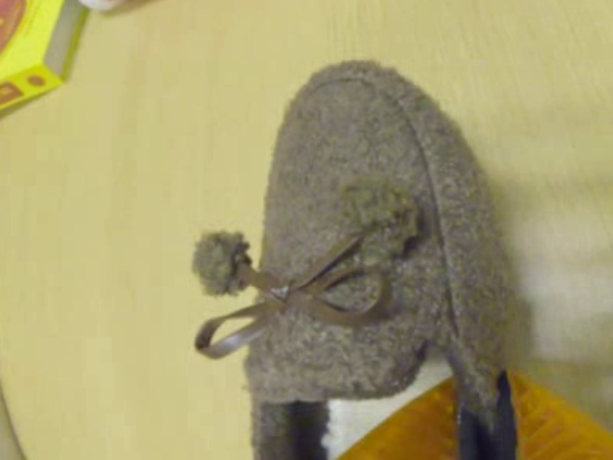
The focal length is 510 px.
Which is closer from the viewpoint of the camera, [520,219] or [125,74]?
[520,219]

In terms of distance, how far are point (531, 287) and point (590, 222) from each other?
4.5 centimetres

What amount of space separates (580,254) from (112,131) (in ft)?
1.11

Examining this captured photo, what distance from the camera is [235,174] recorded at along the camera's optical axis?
1.000 ft

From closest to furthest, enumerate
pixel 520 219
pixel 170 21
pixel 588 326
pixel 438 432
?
pixel 438 432 < pixel 588 326 < pixel 520 219 < pixel 170 21

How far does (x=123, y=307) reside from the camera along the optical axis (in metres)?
0.31

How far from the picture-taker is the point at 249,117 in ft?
1.03

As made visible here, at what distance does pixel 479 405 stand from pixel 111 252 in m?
0.28

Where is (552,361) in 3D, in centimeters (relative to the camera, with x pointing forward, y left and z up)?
(19.5, -10.0, -6.9)

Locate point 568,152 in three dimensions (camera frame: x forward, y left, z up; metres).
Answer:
(0.220, -0.126, 0.043)

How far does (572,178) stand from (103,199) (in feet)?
1.01

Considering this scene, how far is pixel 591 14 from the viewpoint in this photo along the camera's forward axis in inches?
9.16

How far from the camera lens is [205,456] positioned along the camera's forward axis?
0.25 metres

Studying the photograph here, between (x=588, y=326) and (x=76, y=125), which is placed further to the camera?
(x=76, y=125)

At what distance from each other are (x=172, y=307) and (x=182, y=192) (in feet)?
0.27

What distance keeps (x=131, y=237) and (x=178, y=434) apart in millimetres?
142

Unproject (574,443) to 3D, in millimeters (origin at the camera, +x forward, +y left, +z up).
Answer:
(97, -55, -60)

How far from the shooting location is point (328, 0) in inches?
12.67

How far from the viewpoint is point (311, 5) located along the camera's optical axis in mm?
327

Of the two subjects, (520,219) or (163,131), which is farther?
(163,131)

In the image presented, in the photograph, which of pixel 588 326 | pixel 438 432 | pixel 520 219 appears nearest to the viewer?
pixel 438 432

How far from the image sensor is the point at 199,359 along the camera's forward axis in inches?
10.73

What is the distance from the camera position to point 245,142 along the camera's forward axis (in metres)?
0.31
